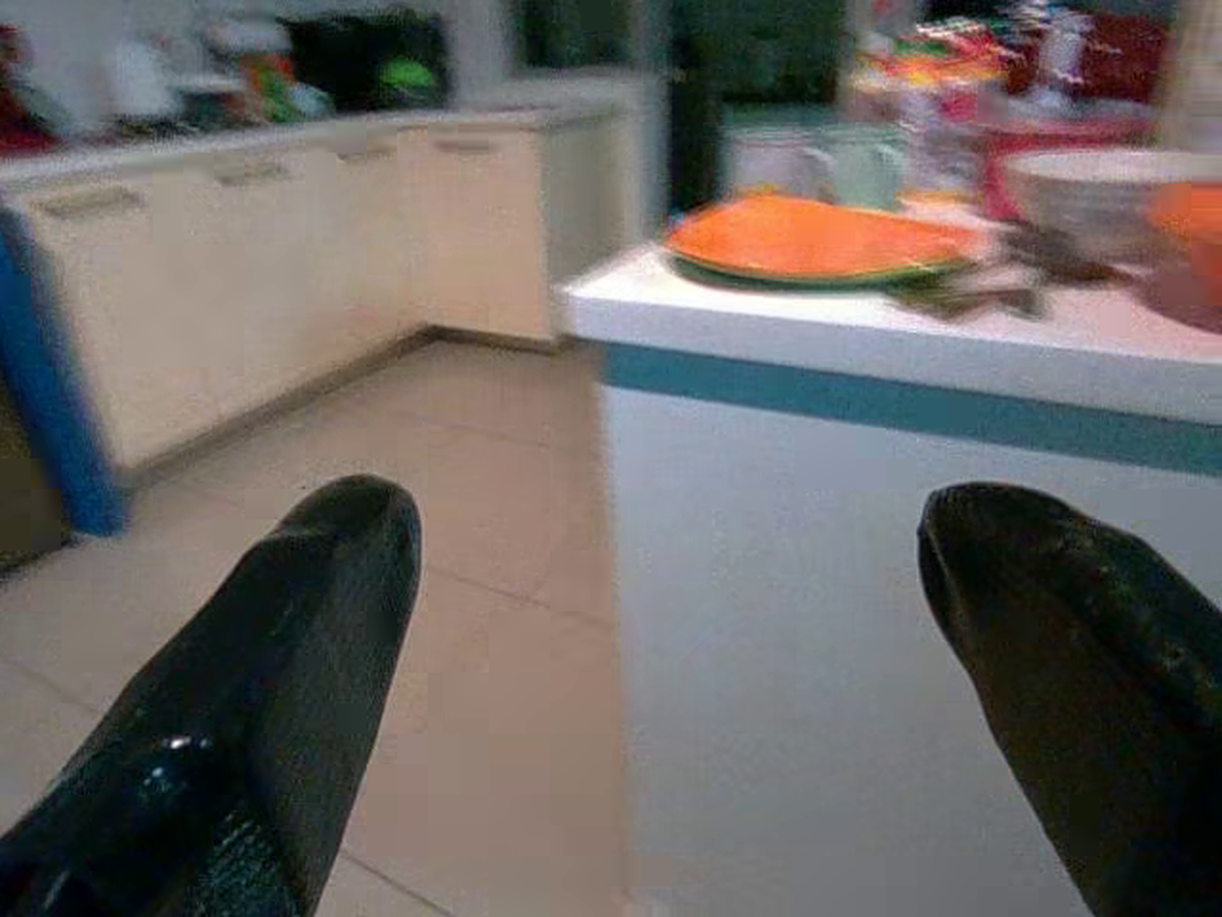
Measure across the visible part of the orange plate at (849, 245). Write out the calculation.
True size: about 22.5 cm
Edges: (678, 226), (966, 258)
Size in pixels = sqrt((966 - 678)^2 + (258 - 226)^2) = 290 px
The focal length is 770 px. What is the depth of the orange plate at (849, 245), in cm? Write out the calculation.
Depth = focal length * true size / size in pixels = 770 * 22.5 / 290 = 59.7 cm
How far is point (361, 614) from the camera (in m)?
0.080
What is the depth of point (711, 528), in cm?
62.3
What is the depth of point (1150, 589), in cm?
6.8
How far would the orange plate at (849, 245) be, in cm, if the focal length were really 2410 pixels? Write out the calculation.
Depth = focal length * true size / size in pixels = 2410 * 22.5 / 290 = 187.0 cm
